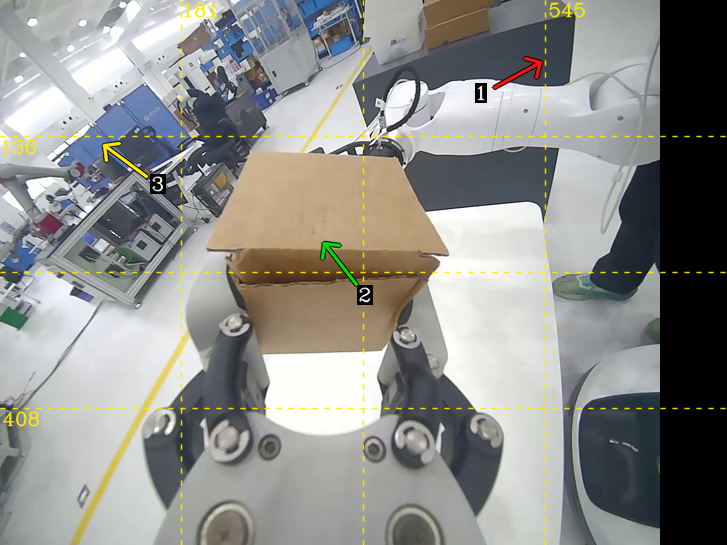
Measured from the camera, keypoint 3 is 561 cm away.
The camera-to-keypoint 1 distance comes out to 71 cm.
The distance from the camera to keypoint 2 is 10 cm.
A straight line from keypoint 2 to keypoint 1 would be 116 cm long.
